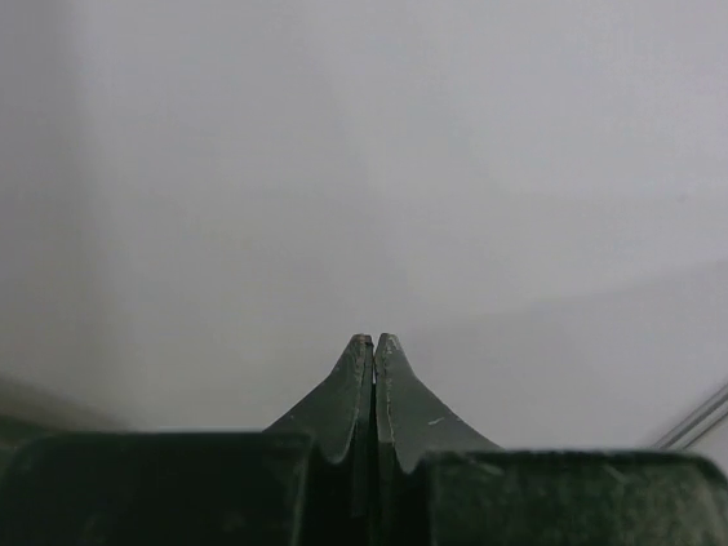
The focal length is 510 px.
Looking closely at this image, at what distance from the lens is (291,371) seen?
71.0 centimetres

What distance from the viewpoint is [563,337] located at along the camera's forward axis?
0.75 m

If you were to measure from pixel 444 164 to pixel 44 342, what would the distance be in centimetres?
54.1

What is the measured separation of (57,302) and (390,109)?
17.93 inches

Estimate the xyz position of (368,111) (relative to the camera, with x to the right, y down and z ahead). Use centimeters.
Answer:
(0.5, -17.3, 54.3)

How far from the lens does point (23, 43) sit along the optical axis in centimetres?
47.5

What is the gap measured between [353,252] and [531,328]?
0.981 ft

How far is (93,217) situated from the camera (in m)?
0.56

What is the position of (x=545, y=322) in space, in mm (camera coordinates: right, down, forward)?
(266, 72, 733)

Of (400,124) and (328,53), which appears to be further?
(400,124)

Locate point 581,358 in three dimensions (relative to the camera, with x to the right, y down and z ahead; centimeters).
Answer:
(34.1, 13.4, 78.1)

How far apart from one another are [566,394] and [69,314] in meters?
0.74

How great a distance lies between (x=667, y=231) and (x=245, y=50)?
591 mm

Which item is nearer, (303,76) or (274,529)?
(274,529)

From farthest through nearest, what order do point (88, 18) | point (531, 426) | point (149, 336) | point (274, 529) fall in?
point (531, 426) → point (149, 336) → point (88, 18) → point (274, 529)

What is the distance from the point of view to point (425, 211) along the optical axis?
2.020 ft

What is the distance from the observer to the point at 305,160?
56.4cm

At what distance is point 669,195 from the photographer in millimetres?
657

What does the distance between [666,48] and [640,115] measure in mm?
73

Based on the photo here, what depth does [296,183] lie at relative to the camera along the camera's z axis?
1.892 feet

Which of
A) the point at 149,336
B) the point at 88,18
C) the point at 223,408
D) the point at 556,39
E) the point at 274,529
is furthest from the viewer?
the point at 223,408

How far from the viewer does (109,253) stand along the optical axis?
1.926 ft

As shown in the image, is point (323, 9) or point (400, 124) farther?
point (400, 124)
